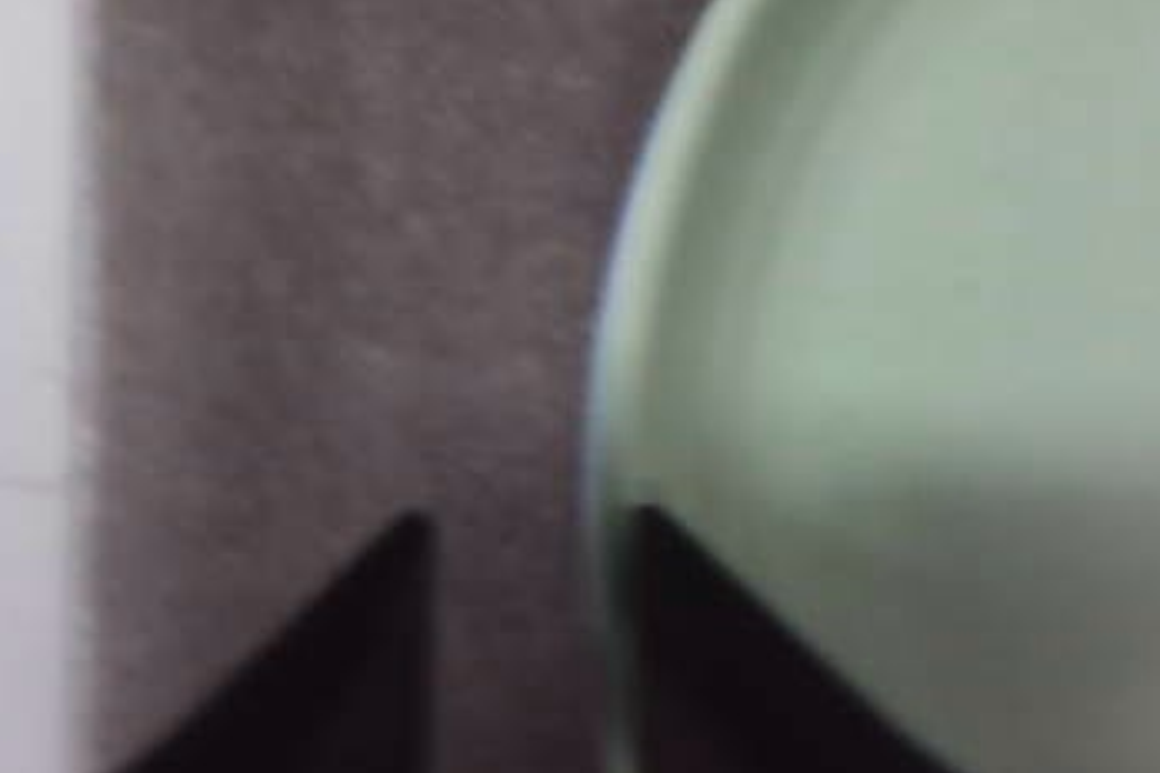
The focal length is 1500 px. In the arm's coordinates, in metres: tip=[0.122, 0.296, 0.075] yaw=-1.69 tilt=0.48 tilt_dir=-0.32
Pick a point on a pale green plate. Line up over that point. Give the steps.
Pale green plate: at (1088, 298)
Spot straight below the gripper: (482, 499)
Offset right in the image ≈ 0.070 m
Offset up in the image ≈ 0.024 m
Image right, in the arm's axes = (cos(yaw), sin(yaw)) = (cos(-1.69), sin(-1.69)) = (-0.119, -0.993)
Image up, in the arm's axes = (-sin(yaw), cos(yaw)) = (0.993, -0.119)
Move = offset right · image right + offset up · image up = 0.070 · (-0.119, -0.993) + 0.024 · (0.993, -0.119) = (0.016, -0.072) m
New position = tip + move = (0.122, 0.296) + (0.016, -0.072) = (0.138, 0.224) m
Length of the move = √(0.016² + (-0.072)²) = 0.074 m
Lined up before the move (within 0.02 m)? 0.074 ≥ 0.02, so no
